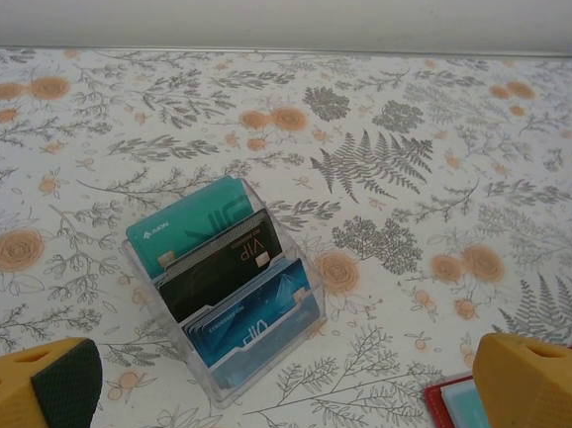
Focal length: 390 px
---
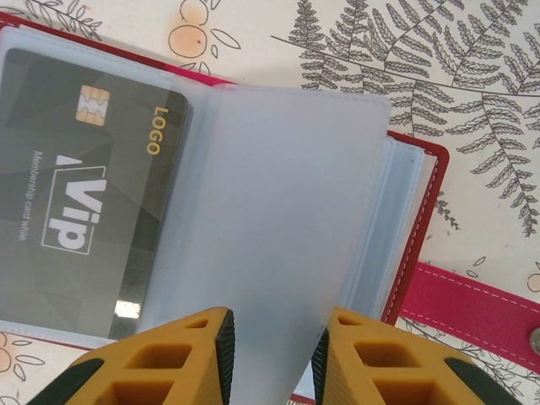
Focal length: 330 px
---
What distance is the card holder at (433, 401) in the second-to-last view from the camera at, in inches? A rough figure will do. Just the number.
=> 11
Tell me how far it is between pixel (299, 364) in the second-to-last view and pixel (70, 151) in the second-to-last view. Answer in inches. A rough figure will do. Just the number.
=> 11
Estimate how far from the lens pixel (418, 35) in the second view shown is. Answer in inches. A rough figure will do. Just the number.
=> 5
